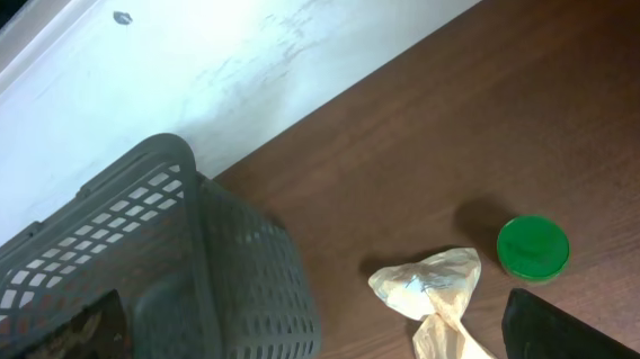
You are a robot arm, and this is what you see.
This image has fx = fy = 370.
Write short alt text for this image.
Basket, crumpled wrapper and green round object on brown surface
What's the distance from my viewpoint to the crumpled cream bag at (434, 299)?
The crumpled cream bag at (434, 299) sits about 41.4cm away.
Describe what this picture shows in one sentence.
A grey plastic basket with slotted sides sits beside a crumpled pale wrapper and a round green object on a brown wood-look surface, with a white surface behind them and dark gripper parts at the bottom edge.
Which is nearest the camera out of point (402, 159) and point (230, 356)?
Point (230, 356) is closer to the camera.
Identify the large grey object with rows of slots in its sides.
It is a plastic basket.
